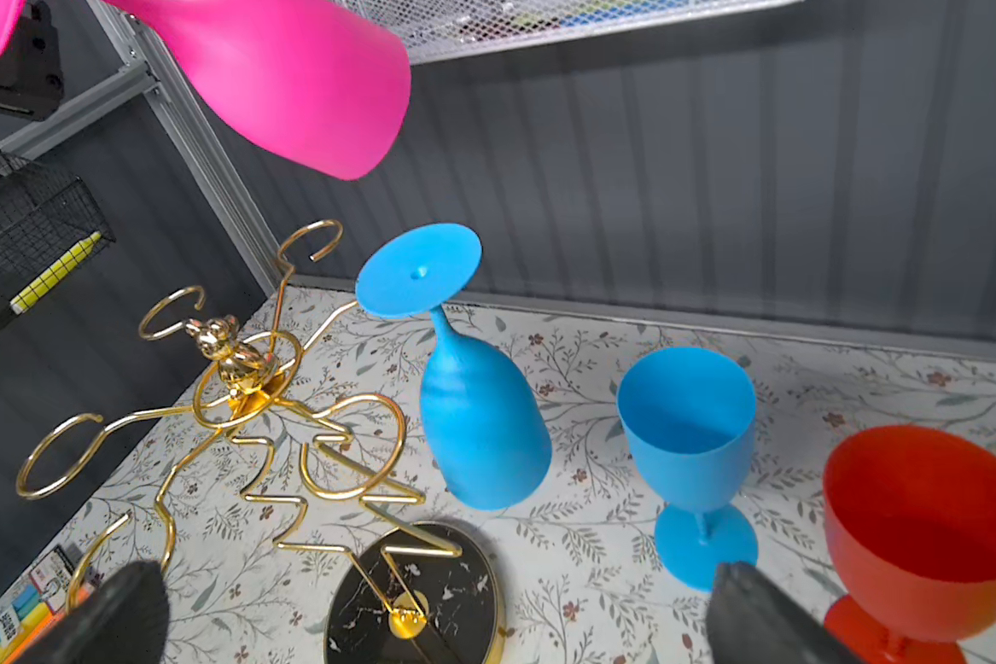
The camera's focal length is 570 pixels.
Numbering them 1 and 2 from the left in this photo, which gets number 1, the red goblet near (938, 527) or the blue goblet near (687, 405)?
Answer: the blue goblet
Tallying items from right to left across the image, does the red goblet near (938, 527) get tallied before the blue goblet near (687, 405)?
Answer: yes
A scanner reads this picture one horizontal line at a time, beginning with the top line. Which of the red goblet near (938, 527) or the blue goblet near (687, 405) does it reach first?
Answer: the blue goblet
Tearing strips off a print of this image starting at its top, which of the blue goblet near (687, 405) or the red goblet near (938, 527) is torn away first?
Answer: the blue goblet
